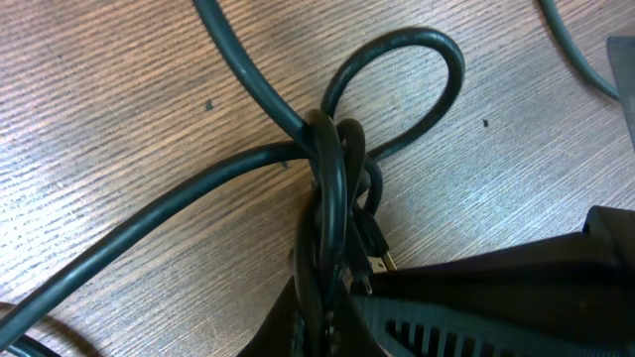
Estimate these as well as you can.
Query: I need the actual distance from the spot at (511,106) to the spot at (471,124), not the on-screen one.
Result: around 2.9 centimetres
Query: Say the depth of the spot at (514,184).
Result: around 18.2 centimetres
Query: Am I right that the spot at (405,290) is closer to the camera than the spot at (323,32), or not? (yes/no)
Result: yes
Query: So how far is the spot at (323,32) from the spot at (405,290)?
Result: around 10.6 centimetres
